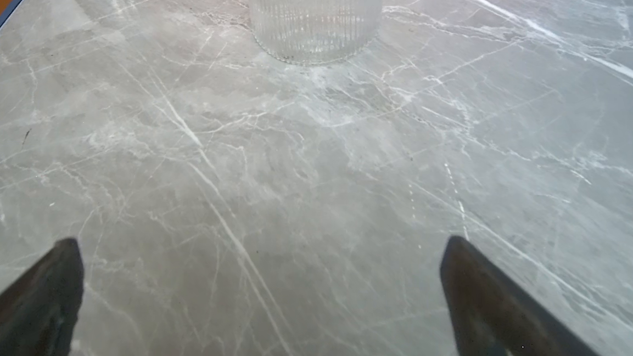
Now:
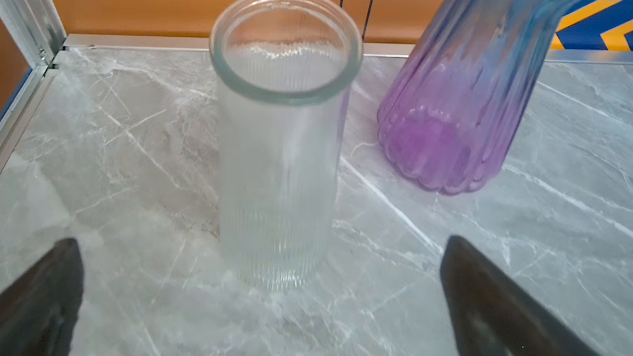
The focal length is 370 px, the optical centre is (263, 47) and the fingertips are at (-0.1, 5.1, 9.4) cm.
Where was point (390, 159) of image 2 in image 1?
out of view
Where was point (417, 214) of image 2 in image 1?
out of view
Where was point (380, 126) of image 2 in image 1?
out of view
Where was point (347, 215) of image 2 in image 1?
[404, 1]
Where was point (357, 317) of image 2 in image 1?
[419, 84]
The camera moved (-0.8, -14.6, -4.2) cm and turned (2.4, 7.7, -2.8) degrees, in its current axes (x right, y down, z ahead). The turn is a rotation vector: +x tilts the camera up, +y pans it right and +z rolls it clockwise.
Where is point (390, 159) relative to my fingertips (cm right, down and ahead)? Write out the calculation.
In image 1: out of view, so can't triangulate
Depth by eye ≈ 33.1 cm
Right of the camera ≈ 11.4 cm
Down from the camera ≈ 9.4 cm
Offset = (right, down, depth) - fingertips = (11.4, 9.4, 33.1) - (-0.1, 5.1, 9.4) = (11.5, 4.3, 23.7) cm
Between the fingers? no
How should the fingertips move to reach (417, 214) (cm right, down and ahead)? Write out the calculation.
In image 1: out of view, so can't triangulate
Depth by eye ≈ 30.9 cm
Right of the camera ≈ 13.0 cm
Down from the camera ≈ 13.1 cm
Offset = (right, down, depth) - fingertips = (13.0, 13.1, 30.9) - (-0.1, 5.1, 9.4) = (13.1, 8.0, 21.5) cm
Between the fingers? no
